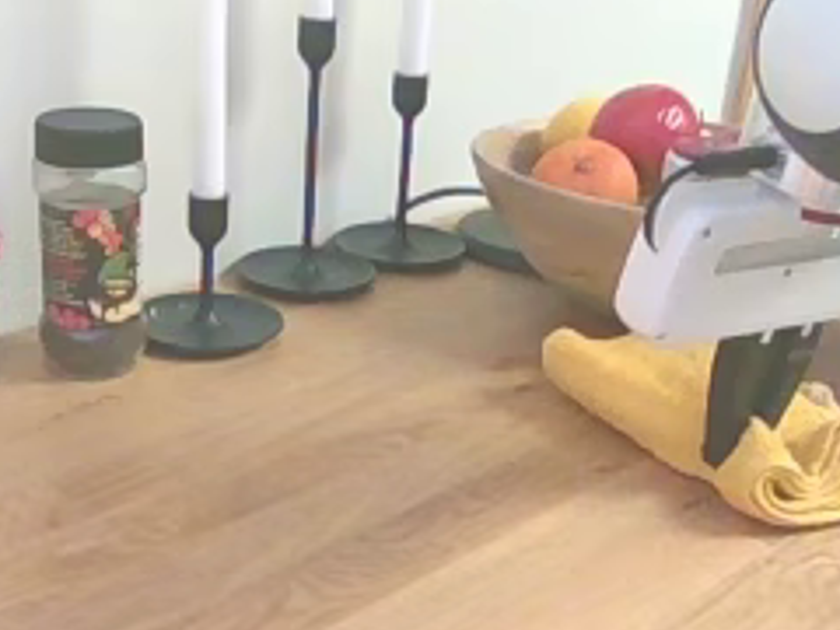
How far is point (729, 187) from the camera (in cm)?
64.9
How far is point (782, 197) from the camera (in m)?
0.651
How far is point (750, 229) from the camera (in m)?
0.649
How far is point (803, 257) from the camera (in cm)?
67.9
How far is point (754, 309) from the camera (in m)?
0.681
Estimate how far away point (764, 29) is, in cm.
52.6
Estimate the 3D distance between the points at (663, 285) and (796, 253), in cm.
8.1
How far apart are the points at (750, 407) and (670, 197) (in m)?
0.155
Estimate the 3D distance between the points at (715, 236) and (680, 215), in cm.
1.9
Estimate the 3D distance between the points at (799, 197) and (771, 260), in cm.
3.9
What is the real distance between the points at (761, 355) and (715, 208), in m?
0.113
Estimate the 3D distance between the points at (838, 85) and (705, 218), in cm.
14.0
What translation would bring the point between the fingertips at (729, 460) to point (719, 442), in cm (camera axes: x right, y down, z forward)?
-0.9, -1.0, -0.9
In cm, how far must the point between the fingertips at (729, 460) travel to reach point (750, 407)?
4.7
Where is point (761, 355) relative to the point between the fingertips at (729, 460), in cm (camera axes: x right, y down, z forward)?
-0.1, -5.7, -5.6
